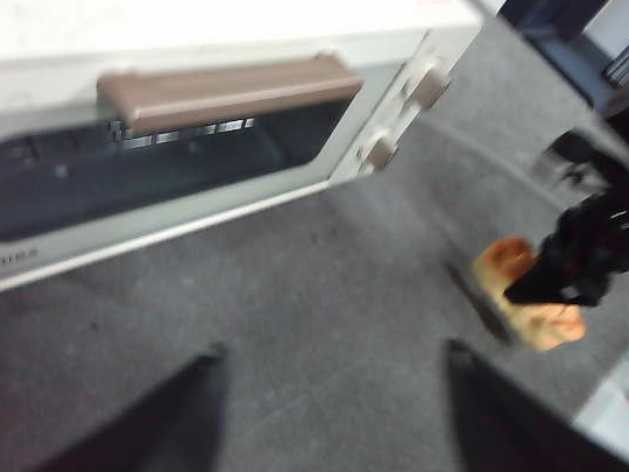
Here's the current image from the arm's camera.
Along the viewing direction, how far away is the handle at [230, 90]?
9.4 in
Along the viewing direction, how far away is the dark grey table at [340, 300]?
17.4 in
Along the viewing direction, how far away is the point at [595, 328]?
22.1 in
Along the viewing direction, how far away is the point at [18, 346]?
12.8 in
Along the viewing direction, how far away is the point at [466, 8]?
14.5 in
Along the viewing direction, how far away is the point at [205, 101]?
9.0 in
